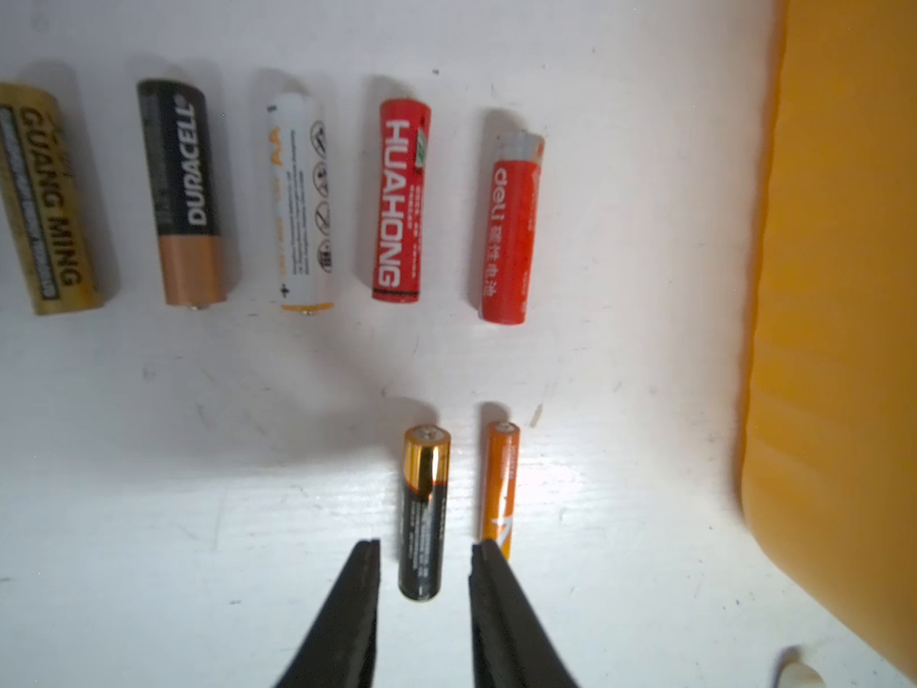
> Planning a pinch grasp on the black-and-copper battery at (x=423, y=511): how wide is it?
1.3 centimeters.
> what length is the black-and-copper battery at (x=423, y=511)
5.0 centimeters.
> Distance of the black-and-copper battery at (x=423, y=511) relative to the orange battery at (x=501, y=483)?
2.5 centimeters.
